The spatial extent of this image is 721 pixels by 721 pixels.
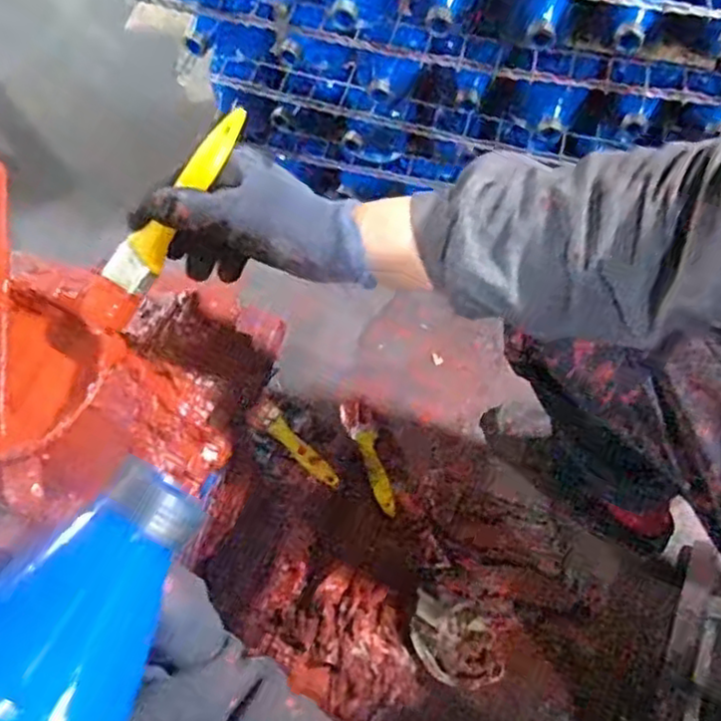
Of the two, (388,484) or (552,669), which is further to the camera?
(388,484)

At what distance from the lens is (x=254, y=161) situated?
1.413ft

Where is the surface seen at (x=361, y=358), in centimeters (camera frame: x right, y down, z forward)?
(0.2, -0.3, 91.5)

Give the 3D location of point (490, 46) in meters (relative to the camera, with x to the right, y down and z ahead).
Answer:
(0.133, -0.321, 0.697)

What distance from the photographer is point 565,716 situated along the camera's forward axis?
0.696 m

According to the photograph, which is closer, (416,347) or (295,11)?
(295,11)

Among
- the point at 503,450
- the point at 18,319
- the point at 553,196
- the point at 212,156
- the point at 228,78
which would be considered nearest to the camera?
the point at 553,196

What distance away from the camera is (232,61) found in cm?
76.1

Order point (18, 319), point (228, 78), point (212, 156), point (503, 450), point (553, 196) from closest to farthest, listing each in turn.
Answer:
1. point (553, 196)
2. point (212, 156)
3. point (18, 319)
4. point (228, 78)
5. point (503, 450)

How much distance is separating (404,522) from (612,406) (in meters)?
0.355

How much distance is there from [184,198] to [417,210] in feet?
0.467

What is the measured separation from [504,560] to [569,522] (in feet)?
0.295

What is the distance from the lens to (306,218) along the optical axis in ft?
1.380

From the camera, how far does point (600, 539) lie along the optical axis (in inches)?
30.57

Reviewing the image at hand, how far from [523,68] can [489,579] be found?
1.801 ft

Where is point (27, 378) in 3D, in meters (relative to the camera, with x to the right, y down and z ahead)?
(-0.233, 0.013, 0.477)

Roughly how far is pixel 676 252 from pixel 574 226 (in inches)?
2.30

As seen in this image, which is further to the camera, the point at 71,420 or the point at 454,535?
the point at 454,535

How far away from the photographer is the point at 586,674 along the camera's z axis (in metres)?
0.716

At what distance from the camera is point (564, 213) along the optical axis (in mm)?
386

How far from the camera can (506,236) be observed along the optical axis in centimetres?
39.6

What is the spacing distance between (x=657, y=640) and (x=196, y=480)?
20.53 inches

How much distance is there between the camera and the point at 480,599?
75.3 cm
